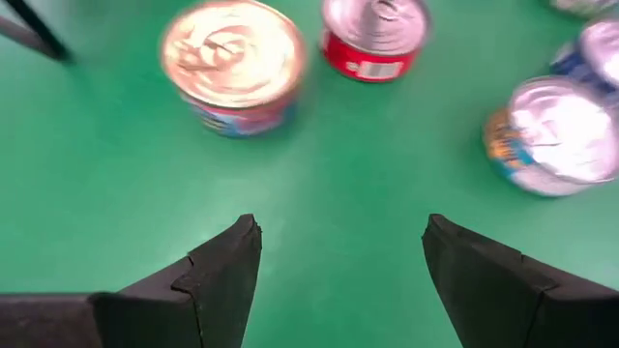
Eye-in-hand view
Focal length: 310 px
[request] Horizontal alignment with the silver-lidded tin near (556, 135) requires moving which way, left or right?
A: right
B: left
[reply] A
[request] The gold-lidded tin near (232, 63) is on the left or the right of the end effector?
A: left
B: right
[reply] A
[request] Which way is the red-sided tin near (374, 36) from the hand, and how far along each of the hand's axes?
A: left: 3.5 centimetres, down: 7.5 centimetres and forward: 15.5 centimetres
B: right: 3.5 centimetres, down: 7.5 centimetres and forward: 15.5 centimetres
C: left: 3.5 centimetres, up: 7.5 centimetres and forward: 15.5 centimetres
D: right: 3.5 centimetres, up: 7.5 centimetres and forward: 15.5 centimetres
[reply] D
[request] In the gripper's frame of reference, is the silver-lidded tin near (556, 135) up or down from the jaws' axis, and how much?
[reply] Up: 0.9 centimetres
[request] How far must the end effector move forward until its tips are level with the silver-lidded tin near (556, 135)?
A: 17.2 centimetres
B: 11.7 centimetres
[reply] B
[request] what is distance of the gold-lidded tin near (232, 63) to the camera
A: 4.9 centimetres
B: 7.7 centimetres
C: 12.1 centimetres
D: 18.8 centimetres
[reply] D
